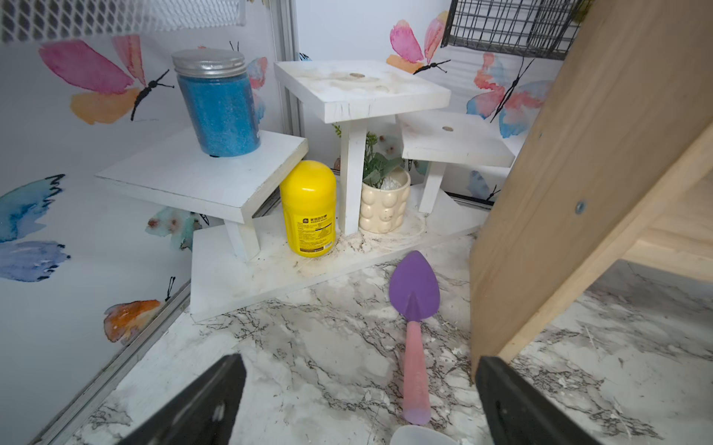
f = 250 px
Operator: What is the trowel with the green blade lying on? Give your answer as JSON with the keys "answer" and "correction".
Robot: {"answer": "a white surface with a grey marble pattern", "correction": "the trowel's blade is purple, not green"}
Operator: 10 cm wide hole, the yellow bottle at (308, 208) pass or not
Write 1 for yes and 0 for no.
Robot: 1
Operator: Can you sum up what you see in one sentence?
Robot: A white tiered stand holding a jar, a yellow bottle and a small potted plant sits on a marble-patterned surface, with a small trowel lying in front of it and butterfly decorations behind.
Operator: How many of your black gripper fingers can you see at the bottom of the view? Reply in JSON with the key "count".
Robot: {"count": 2}
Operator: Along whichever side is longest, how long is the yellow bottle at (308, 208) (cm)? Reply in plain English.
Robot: Around 12.7 cm, longest side.
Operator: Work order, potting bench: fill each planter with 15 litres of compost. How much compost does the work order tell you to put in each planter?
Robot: The work order says 15 litres of compost per planter.
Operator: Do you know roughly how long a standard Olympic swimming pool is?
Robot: A standard Olympic swimming pool is 50 metres long.
